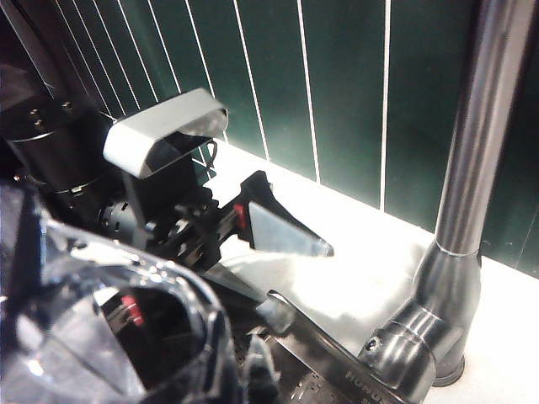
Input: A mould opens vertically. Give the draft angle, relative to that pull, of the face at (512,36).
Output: 0°
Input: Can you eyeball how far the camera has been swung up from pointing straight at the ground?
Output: 49°
